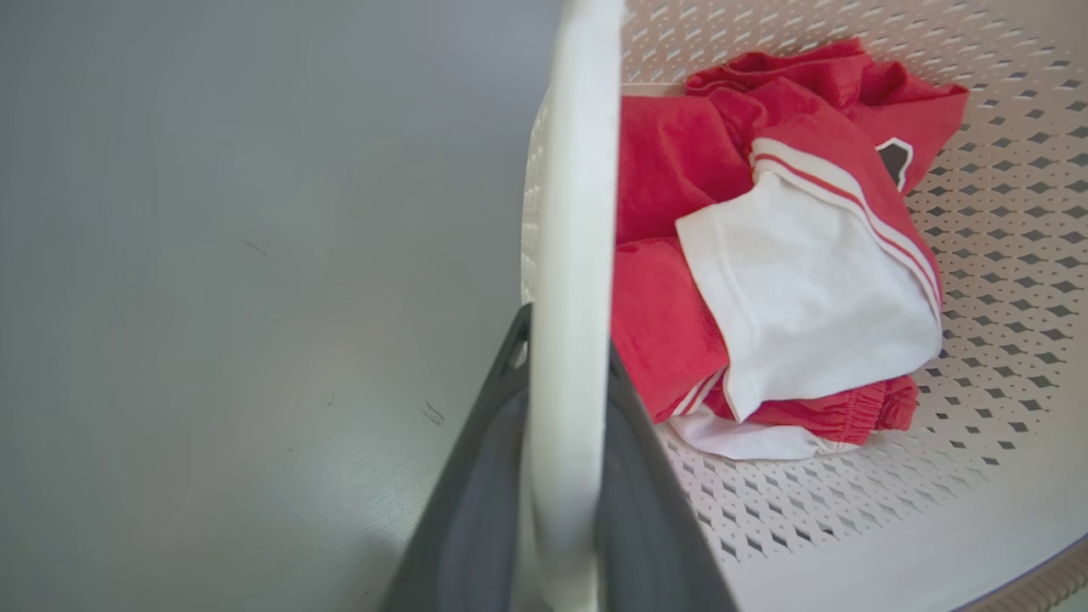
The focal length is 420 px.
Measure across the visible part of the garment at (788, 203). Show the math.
True span ≈ 15.8 cm
Edges: (777, 425), (796, 56)
Span in pixels = sqrt((796 - 777)^2 + (425 - 56)^2) = 369 px
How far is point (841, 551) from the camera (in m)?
0.144
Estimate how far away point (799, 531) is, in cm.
15.3
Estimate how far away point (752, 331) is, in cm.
16.4
